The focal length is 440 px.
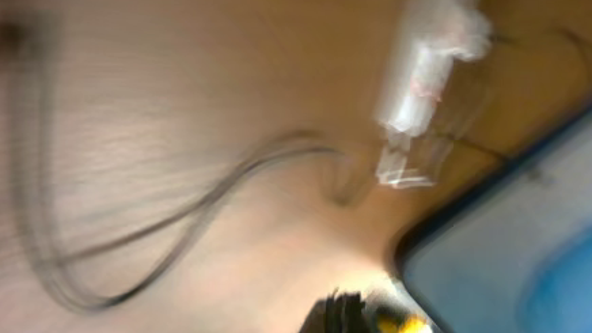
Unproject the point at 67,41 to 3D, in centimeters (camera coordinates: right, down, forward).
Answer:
(-9.1, -5.0, 18.8)

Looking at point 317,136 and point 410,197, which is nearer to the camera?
point 317,136

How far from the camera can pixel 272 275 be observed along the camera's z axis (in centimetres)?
43.6

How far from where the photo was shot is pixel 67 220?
0.227 meters

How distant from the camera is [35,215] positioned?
0.212 metres

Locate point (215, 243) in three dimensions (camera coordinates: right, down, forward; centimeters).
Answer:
(-5.9, 5.8, 33.6)

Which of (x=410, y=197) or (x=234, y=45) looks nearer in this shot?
(x=234, y=45)

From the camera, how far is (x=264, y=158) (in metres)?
0.334

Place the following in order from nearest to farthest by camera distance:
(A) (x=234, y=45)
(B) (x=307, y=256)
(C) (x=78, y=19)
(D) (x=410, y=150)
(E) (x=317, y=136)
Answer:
1. (C) (x=78, y=19)
2. (A) (x=234, y=45)
3. (E) (x=317, y=136)
4. (B) (x=307, y=256)
5. (D) (x=410, y=150)

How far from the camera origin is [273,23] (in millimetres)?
276

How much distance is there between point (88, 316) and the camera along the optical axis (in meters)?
0.267

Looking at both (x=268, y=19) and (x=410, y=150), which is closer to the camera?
(x=268, y=19)

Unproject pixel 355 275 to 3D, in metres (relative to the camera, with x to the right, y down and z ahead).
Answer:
(0.092, 0.167, 0.669)

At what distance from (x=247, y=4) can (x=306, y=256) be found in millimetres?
301

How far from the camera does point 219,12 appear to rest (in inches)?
9.43

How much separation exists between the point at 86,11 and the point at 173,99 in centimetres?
6.4

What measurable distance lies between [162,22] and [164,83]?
0.031 m

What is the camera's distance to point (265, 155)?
334 mm

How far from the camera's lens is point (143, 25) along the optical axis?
0.690 feet

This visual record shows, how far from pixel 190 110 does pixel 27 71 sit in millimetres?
87

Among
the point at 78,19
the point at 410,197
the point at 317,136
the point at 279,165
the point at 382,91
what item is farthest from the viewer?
the point at 410,197

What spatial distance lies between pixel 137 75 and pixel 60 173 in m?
0.057

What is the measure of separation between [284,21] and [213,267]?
0.623 feet
